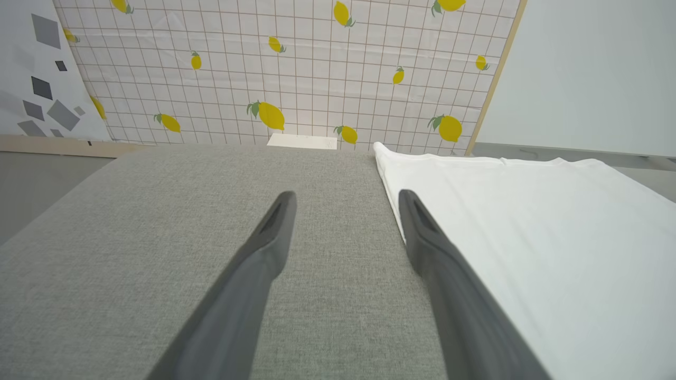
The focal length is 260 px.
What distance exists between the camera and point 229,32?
704mm

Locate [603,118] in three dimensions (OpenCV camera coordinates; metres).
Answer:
(1.109, -0.260, 1.026)

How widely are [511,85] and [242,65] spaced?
95.9cm

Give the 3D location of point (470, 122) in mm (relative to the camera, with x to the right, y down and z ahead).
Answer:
(444, -194, 852)

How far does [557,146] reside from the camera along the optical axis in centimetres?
110.5

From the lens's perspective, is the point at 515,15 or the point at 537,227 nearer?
the point at 537,227

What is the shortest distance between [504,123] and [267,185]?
3.607 ft

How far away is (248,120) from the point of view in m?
0.857

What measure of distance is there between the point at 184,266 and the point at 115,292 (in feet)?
0.154

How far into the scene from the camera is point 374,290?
0.610 feet

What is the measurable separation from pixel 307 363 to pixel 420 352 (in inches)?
2.67

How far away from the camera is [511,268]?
0.203 meters

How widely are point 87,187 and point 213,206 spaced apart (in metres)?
0.168

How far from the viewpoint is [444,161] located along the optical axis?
0.353 m

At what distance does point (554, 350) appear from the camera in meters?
0.155

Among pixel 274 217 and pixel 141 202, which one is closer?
pixel 274 217

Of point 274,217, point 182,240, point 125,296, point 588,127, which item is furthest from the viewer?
point 588,127

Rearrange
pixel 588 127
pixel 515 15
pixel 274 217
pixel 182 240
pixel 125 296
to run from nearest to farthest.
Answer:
pixel 274 217
pixel 125 296
pixel 182 240
pixel 515 15
pixel 588 127

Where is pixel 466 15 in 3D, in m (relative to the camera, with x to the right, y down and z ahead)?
(0.348, -0.445, 0.680)

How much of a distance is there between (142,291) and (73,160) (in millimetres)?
1174

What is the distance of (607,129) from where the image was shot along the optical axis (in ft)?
3.451

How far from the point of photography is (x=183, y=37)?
2.330ft
